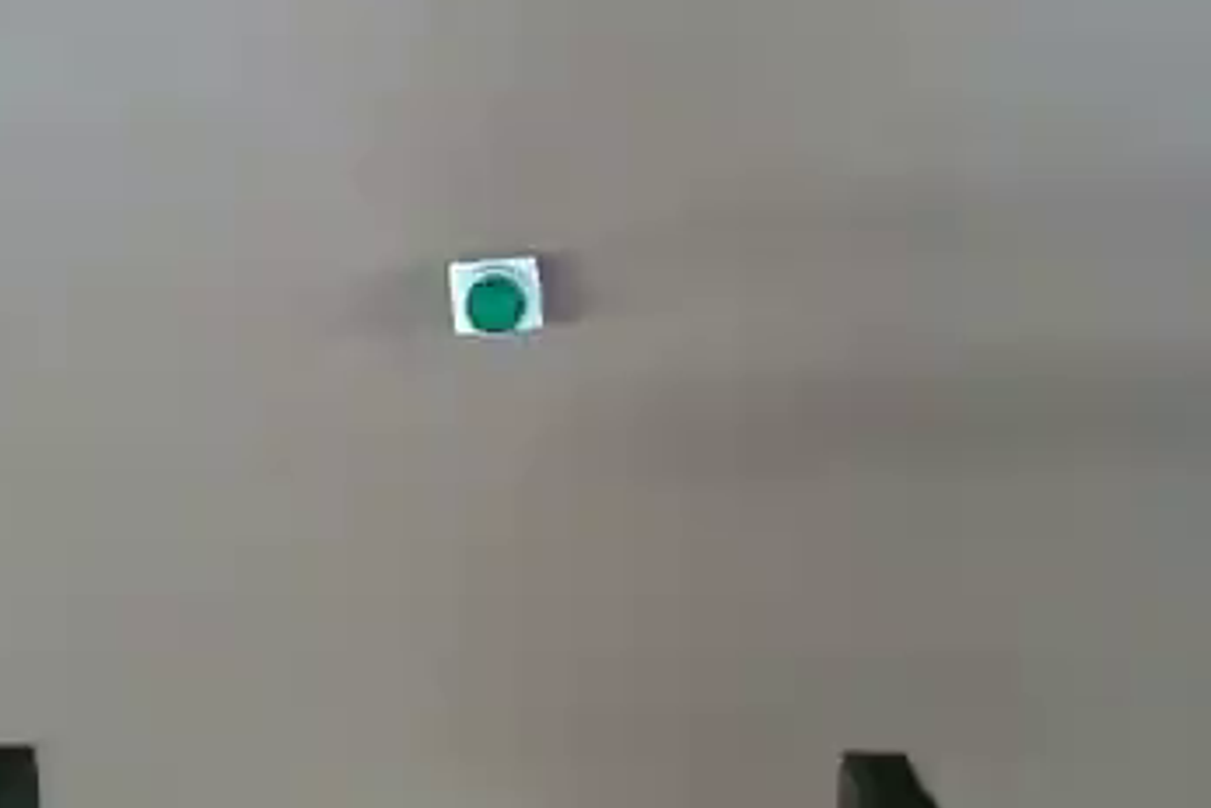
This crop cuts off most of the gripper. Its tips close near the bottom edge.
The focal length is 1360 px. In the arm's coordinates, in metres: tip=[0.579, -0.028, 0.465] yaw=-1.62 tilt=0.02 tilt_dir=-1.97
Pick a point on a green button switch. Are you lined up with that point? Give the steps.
Green button switch: pixel (491, 295)
Spot straight below the gripper: (495, 326)
Gap right in the picture ~ -0.002 m
Gap up in the picture ~ 0.012 m
Picture right, in the arm's axes = (cos(yaw), sin(yaw)) = (cos(-1.62), sin(-1.62)) = (-0.049, -0.999)
Picture up, in the arm's axes = (-sin(yaw), cos(yaw)) = (0.999, -0.049)
Move = gap right * picture right + gap up * picture up = -0.002 * (-0.049, -0.999) + 0.012 * (0.999, -0.049) = (0.012, 0.001) m
New position = tip + move = (0.579, -0.028) + (0.012, 0.001) = (0.591, -0.027) m
Length of the move = sqrt(0.012**2 + 0.001**2) = 0.012 m
Lined up (within 0.02 m)? 0.012 < 0.02, so yes
